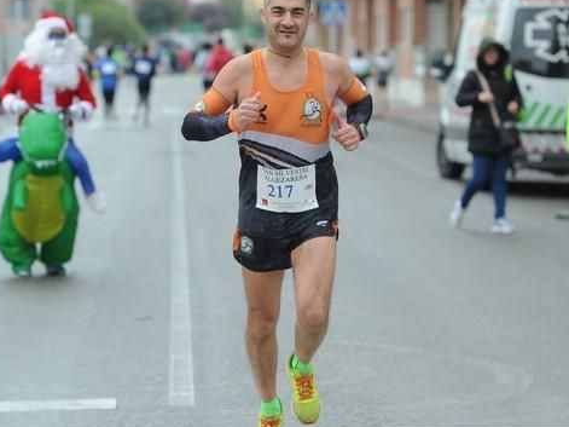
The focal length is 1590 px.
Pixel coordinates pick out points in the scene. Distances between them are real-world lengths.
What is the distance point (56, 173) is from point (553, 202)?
8297 millimetres

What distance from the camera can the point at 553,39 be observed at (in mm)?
18853

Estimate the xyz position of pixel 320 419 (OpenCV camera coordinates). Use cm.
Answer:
(16, 93, 721)

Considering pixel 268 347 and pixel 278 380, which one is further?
pixel 278 380

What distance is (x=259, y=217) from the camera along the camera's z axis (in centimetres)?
634

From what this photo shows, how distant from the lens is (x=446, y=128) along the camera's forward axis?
67.9 ft

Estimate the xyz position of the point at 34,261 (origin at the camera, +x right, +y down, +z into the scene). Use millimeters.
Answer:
(-1906, 368, 12087)

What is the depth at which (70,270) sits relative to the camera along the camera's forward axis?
12.4 m

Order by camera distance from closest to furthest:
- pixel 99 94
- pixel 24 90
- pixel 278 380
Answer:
pixel 278 380
pixel 24 90
pixel 99 94

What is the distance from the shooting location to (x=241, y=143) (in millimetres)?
6327

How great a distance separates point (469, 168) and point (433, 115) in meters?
19.0

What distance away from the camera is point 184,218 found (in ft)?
53.4

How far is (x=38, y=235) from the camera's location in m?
11.8

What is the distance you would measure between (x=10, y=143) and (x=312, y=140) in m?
5.89

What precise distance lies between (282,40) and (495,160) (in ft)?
30.6

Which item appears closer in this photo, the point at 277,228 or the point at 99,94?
the point at 277,228

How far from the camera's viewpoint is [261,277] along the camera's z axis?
6.37 metres

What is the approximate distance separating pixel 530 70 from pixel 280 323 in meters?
9.73

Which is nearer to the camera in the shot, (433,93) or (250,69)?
(250,69)

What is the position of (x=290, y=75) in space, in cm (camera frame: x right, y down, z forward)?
(2, -54, 625)

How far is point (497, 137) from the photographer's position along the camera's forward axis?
49.5 feet

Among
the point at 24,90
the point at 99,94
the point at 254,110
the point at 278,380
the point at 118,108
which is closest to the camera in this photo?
the point at 254,110

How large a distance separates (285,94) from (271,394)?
124cm
